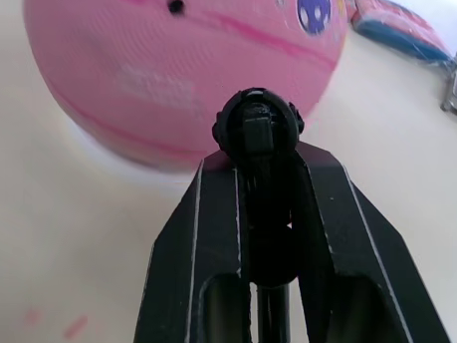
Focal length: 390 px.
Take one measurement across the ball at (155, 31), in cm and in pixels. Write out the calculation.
Real size ≈ 16.2 cm
Edges: (27, 31), (345, 31)
Apparent size = 345 − 27 = 318 px
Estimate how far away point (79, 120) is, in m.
0.192
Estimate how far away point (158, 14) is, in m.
0.154
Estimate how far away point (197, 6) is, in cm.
15.6
